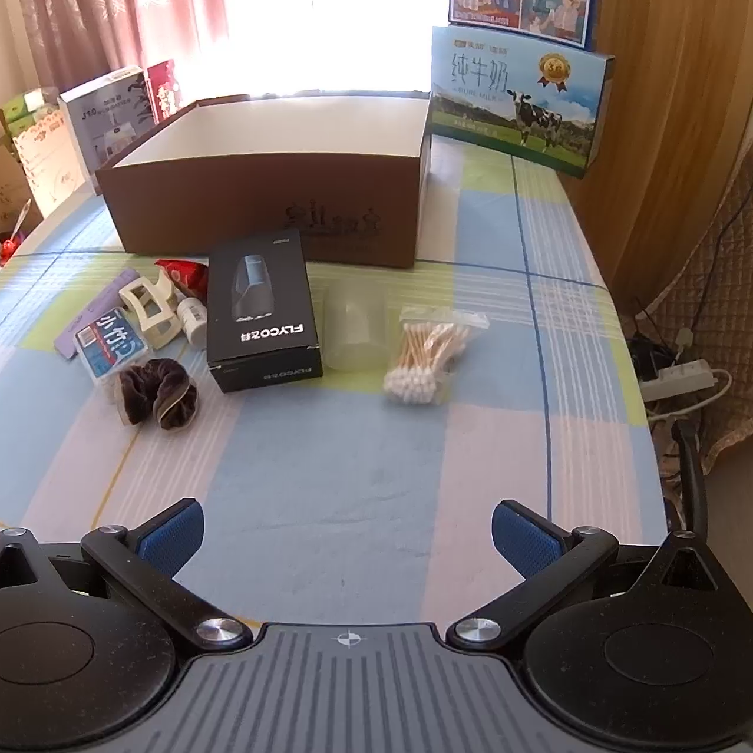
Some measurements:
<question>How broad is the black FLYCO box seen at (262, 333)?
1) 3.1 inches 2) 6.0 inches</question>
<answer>1)</answer>
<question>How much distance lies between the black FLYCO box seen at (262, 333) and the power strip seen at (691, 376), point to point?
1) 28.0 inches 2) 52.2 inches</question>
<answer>1)</answer>
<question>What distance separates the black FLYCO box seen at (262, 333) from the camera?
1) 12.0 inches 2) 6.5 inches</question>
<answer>1)</answer>
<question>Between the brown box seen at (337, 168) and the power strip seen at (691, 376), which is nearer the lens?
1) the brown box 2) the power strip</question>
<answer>1)</answer>
